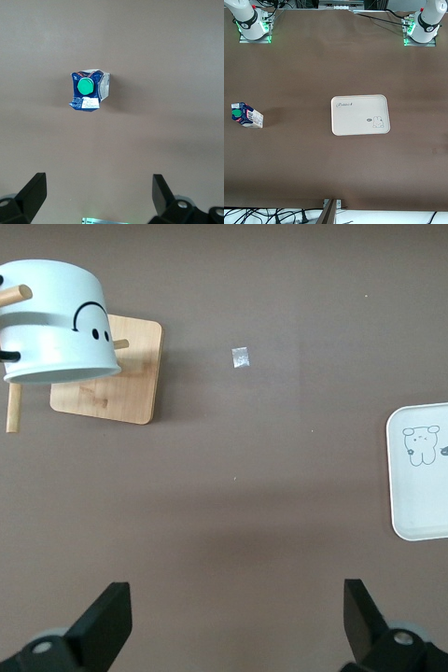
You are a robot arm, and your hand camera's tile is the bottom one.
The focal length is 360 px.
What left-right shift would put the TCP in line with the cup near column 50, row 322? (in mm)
Close to 159 mm left.
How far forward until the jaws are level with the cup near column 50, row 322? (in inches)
About 5 in along the axis.
